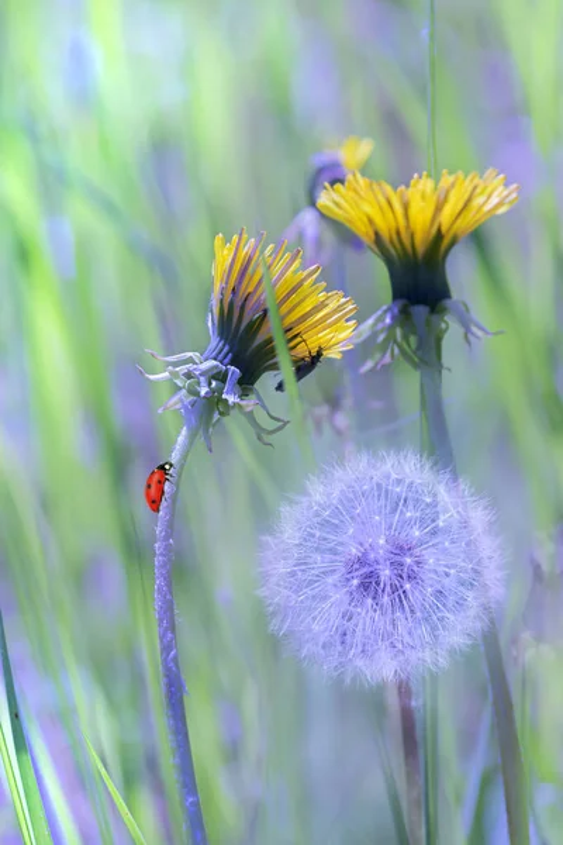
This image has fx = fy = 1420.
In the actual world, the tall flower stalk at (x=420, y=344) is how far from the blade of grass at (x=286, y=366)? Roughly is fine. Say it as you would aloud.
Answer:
fifty-eight millimetres
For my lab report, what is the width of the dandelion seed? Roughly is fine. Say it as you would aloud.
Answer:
forty-five millimetres
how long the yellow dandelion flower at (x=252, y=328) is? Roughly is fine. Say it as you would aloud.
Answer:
thirty-five millimetres
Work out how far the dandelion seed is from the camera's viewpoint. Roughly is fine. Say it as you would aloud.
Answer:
two hundred sixty-seven millimetres
